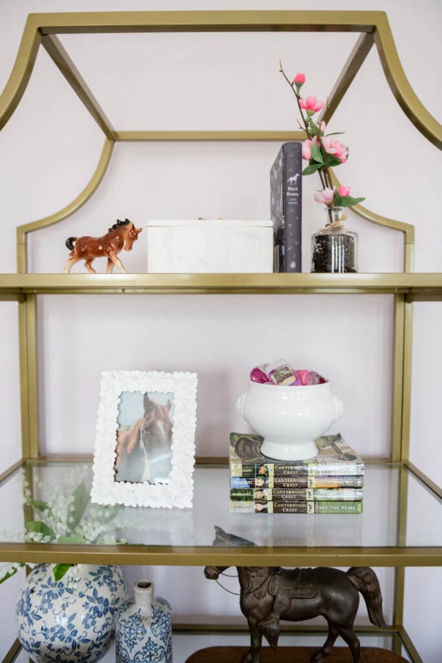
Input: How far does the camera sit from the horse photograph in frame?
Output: 107 cm.
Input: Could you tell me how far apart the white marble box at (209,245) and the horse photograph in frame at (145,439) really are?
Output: 34 cm.
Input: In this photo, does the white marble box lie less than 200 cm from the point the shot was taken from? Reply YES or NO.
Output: YES.
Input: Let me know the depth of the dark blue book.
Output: 97 cm.
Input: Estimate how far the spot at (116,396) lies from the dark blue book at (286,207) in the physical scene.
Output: 43 cm.
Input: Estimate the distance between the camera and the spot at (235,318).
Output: 128 cm.
